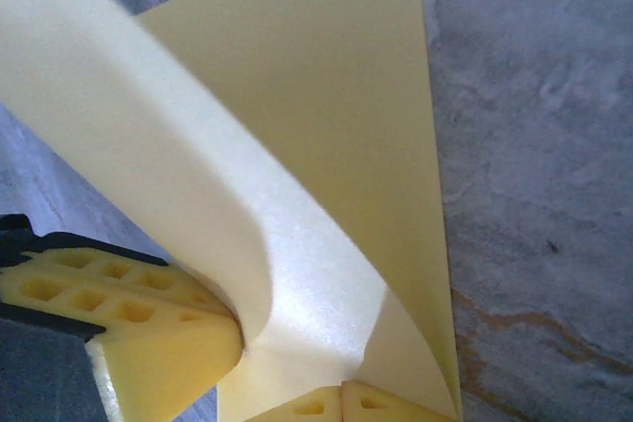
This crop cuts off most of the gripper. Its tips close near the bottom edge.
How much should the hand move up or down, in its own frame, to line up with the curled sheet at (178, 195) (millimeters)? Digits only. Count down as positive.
-31
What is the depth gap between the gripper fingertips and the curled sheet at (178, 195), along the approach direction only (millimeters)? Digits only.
52
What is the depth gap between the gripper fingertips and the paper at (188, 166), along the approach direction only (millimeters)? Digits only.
44
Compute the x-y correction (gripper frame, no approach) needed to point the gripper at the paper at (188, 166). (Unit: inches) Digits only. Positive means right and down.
-1.6, -1.6
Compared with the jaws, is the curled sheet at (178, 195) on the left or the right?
left
